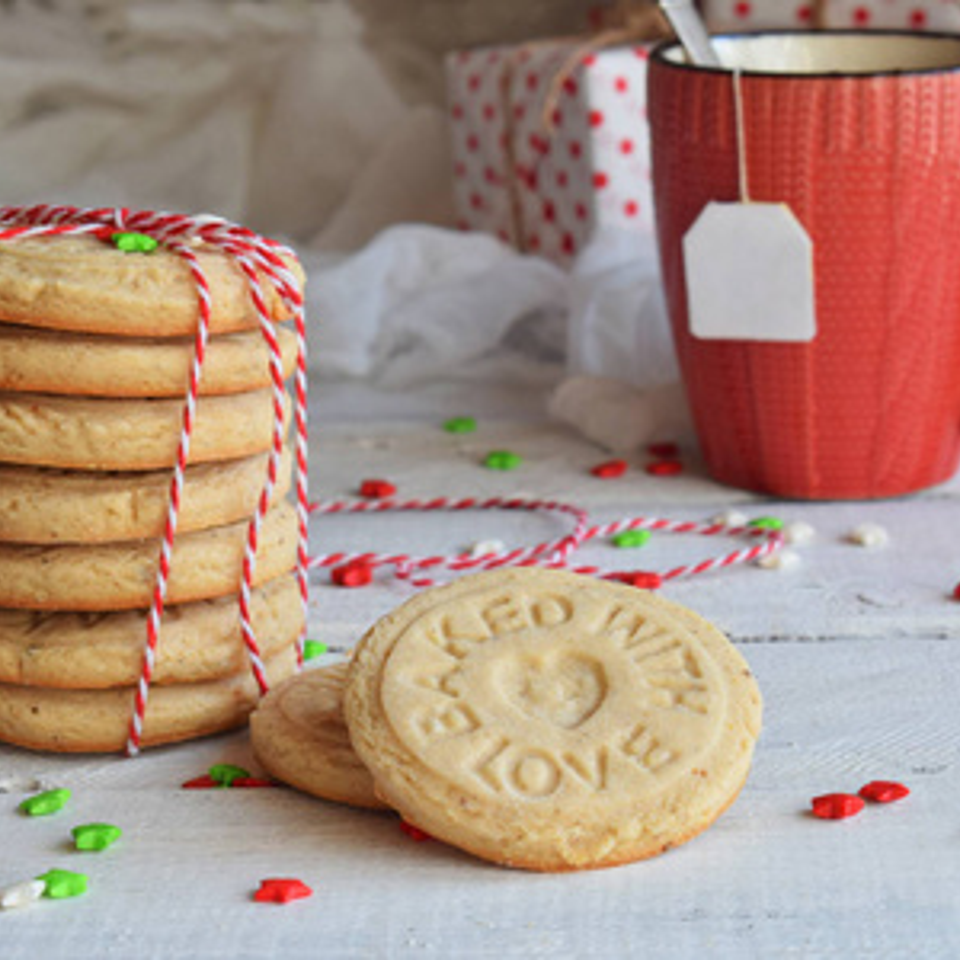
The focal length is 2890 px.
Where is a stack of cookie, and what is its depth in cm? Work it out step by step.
Location: (100, 491)
Edges: (88, 241), (120, 747)
Size in the image = √((120 - 88)² + (747 - 241)²) = 507 px
Real size ≈ 9.4 cm
Distance from the camera = focal length × real size / size in the image = 2890 × 9.4 / 507 = 53.6 cm
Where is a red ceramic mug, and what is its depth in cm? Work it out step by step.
Location: (881, 244)
Edges: (856, 494), (894, 33)
Size in the image = √((894 - 856)² + (494 - 33)²) = 463 px
Real size ≈ 10.5 cm
Distance from the camera = focal length × real size / size in the image = 2890 × 10.5 / 463 = 65.5 cm
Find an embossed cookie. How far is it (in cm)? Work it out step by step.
Location: (552, 718)
Edges: (347, 696), (753, 740)
Size in the image = √((753 - 347)² + (740 - 696)²) = 408 px
Real size ≈ 7.3 cm
Distance from the camera = focal length × real size / size in the image = 2890 × 7.3 / 408 = 51.7 cm
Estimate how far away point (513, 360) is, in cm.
79.2
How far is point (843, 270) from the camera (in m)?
0.65
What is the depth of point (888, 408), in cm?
66.7
